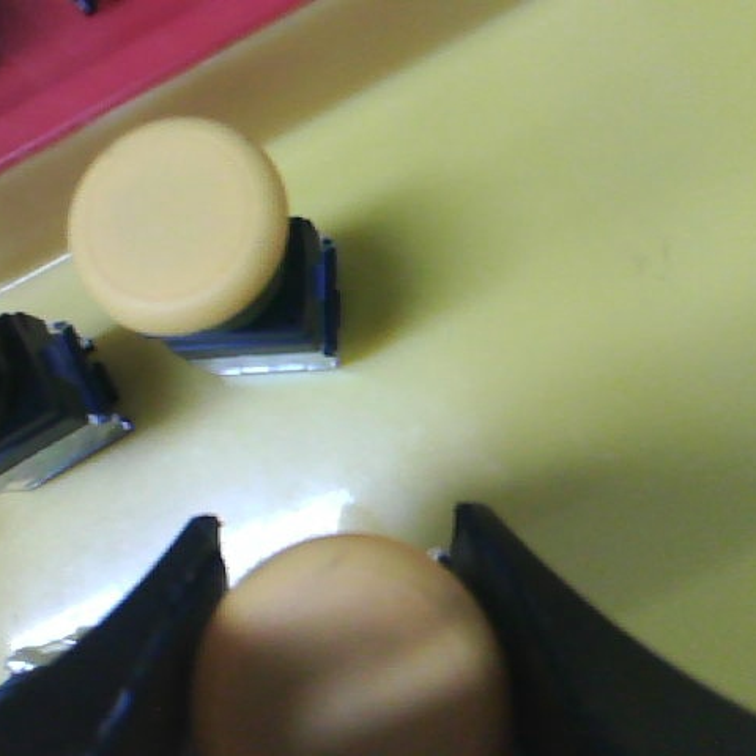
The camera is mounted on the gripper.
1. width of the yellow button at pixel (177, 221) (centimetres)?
3.8 centimetres
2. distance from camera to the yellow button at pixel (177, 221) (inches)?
5.2 inches
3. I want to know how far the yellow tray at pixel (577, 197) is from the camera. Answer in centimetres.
19.9 centimetres
